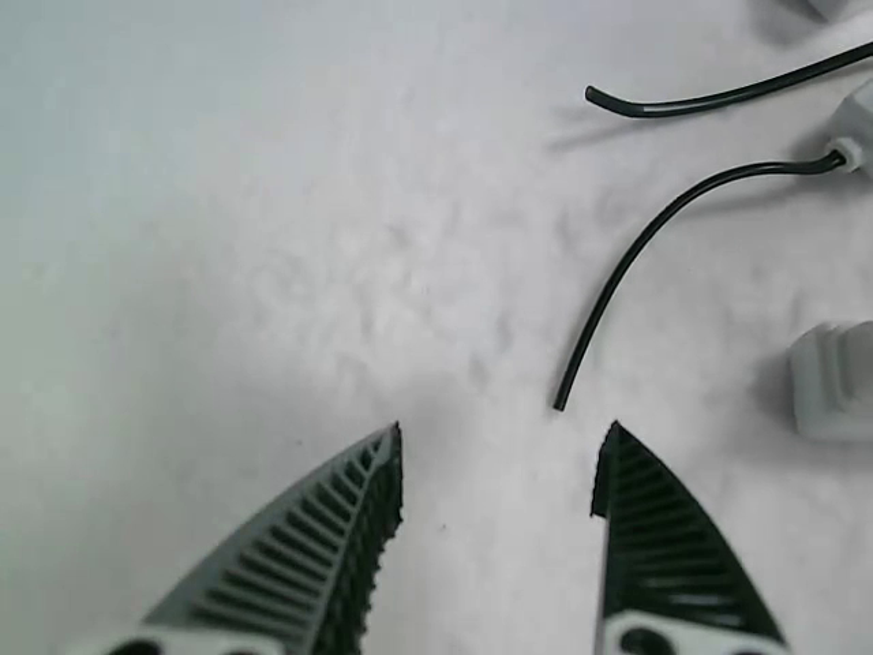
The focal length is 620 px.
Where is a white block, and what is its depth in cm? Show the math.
Position in the image: (830, 384)
Opposite edges: (830, 324), (830, 440)
Size in the image = 440 - 324 = 116 px
True size ≈ 2.9 cm
Depth = focal length * true size / size in the image = 620 * 2.9 / 116 = 15.5 cm
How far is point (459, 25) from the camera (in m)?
0.211
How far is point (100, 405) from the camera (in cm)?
18.6
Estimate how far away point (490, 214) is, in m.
0.190
